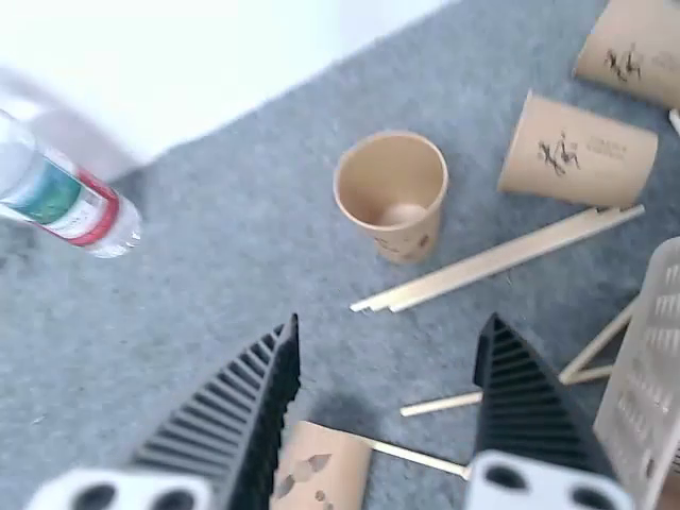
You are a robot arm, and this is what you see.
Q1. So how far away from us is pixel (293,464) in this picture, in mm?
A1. 296 mm

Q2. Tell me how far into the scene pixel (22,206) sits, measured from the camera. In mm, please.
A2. 377 mm

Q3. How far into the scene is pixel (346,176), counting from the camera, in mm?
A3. 335 mm

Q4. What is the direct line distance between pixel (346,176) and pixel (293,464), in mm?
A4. 190 mm

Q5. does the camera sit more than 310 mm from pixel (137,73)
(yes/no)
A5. Yes

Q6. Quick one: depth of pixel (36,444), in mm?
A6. 418 mm

